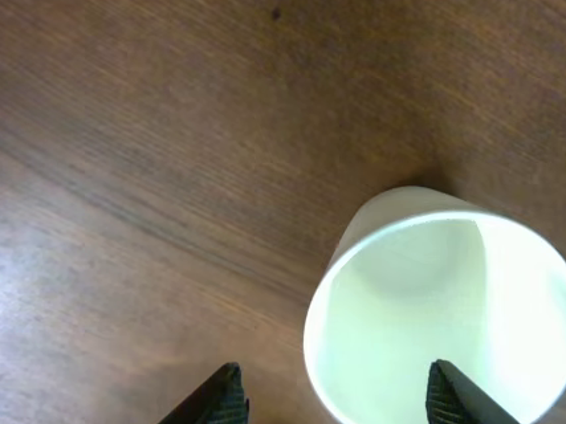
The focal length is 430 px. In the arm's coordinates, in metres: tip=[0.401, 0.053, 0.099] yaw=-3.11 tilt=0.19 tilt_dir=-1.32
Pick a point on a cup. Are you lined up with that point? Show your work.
Cup: pixel (450, 285)
Going straight down, the gripper lands at: (349, 242)
Gap right in the image ≈ 0.046 m
Gap up in the image ≈ -0.017 m
Image right, in the arm's axes = (cos(yaw), sin(yaw)) = (cos(-3.11), sin(-3.11)) = (-1.000, -0.032)
Image up, in the arm's axes = (-sin(yaw), cos(yaw)) = (0.032, -1.000)
Move = gap right × image right + gap up × image up = 0.046 × (-1.000, -0.032) + (-0.017) × (0.032, -1.000) = (-0.047, 0.016) m
Target = tip + move = (0.401, 0.053) + (-0.047, 0.016) = (0.354, 0.069) m
Distance to move = √((-0.047)² + 0.016²) = 0.050 m
Lined up (within 0.02 m)? 0.050 ≥ 0.02, so no
